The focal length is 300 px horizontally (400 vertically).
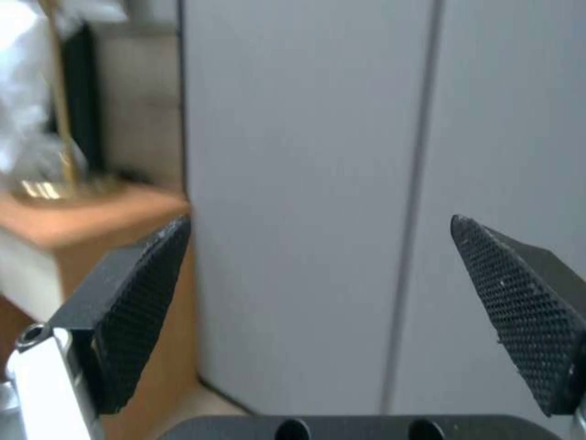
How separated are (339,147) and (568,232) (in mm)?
380

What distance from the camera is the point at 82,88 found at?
748 mm

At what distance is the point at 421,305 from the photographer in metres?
0.561

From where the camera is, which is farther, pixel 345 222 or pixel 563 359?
pixel 345 222

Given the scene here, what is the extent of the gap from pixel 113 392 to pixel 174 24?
701 mm

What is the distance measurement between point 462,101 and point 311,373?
51.1 cm

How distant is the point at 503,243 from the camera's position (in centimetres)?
9.3

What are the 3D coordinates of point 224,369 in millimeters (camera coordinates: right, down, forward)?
(-181, 300, 779)

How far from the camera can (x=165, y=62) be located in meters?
0.671

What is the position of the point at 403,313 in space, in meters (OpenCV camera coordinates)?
(0.214, 0.140, 0.576)

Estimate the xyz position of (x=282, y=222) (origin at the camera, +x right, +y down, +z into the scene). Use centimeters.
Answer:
(-2.4, 0.7, 63.6)

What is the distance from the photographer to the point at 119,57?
720mm

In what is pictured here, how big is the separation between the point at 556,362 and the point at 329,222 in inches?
20.60

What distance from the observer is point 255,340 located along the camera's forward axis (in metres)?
0.722

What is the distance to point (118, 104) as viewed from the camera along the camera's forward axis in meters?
0.755

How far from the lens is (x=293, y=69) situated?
56.5cm

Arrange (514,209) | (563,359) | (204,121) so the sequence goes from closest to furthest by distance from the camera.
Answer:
(563,359)
(514,209)
(204,121)

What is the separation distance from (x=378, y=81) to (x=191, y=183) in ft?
1.486

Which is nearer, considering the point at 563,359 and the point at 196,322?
the point at 563,359

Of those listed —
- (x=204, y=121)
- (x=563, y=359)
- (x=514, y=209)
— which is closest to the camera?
(x=563, y=359)

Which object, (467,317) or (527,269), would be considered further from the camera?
(467,317)

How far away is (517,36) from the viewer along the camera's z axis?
1.436 feet

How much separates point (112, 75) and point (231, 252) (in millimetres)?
454
